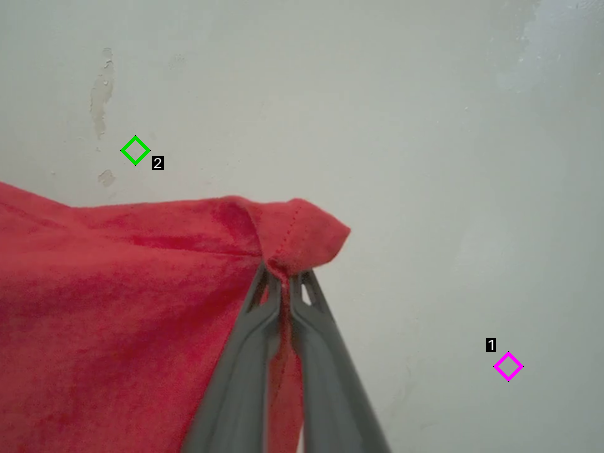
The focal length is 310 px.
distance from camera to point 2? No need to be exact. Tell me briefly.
It's roughly 31 cm from the lens.

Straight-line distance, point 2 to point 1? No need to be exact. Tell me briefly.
I get 40 cm.

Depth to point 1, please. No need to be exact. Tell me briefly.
It's roughly 27 cm from the lens.

